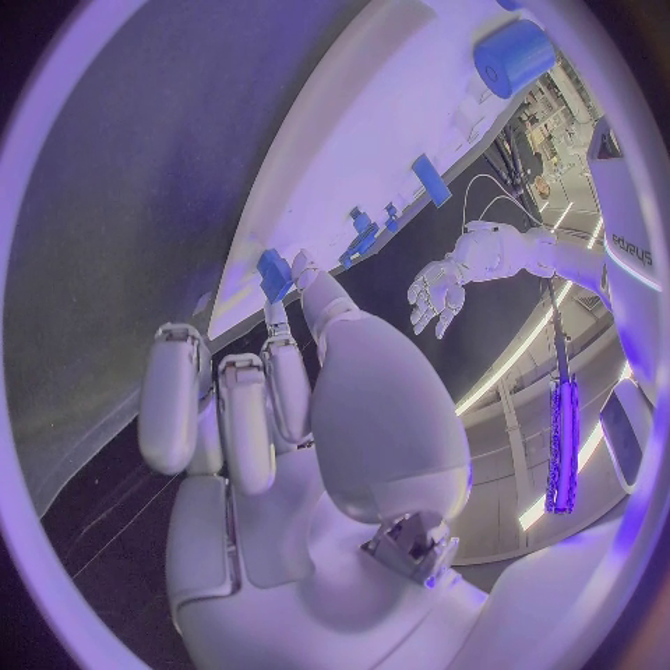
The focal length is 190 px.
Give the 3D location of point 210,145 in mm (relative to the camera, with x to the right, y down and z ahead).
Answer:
(-37, -47, 40)

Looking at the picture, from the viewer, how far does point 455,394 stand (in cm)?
129.6

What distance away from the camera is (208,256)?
0.083 metres

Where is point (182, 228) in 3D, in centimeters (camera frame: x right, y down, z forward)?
(-5.7, -3.3, 5.6)

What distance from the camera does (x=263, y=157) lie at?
60mm

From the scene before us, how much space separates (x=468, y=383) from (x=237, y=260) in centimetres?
168.9

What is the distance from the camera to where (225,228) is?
0.078 metres

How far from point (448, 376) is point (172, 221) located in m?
1.533

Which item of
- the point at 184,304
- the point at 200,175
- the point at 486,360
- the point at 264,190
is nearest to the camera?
the point at 200,175

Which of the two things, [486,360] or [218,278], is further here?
[486,360]

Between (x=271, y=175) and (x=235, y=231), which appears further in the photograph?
(x=235, y=231)

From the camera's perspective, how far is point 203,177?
0.157 ft

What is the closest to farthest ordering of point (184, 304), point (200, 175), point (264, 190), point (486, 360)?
point (200, 175), point (264, 190), point (184, 304), point (486, 360)

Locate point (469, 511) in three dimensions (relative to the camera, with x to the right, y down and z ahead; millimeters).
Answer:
(1920, 1928, 1704)

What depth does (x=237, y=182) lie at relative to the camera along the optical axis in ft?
0.203

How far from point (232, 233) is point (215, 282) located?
3.5 centimetres

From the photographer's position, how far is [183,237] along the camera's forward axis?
0.061 m

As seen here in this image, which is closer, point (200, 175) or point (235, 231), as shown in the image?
point (200, 175)

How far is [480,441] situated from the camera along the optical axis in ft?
6.659

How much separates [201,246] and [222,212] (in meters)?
0.017

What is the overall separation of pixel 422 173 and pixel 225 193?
0.143m

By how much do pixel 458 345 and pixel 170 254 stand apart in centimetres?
144.6

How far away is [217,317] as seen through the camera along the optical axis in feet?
0.484
